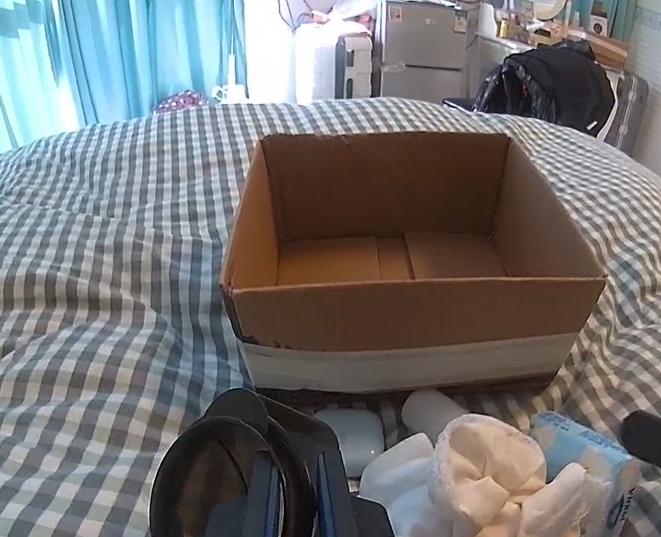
Does point 476,301 fall at a range of less than 0.1 metres from the camera? Reply YES or NO. -> NO
How far into the scene is point 455,269, counting from the camera? Give it in meters. -> Maybe 0.388 metres.
Looking at this photo, what's the depth of point 103,482? Give it in meters. -> The depth is 0.174 metres.
Please identify which of point 216,331 and point 317,329 is nearest the camera. -> Looks like point 317,329.
What's the distance from my viewpoint to point 159,75? Give it in meters. -> I'd say 2.105 metres.
Find the distance between point 159,75 and point 476,301. Give it in meters. -> 2.347 metres
What is the distance between the camera and point 290,61? Give it in meters. -> Around 2.111 metres.
Give the 3D distance separating point 103,482 and point 290,61. Give it in meters. -> It's about 2.254 metres.
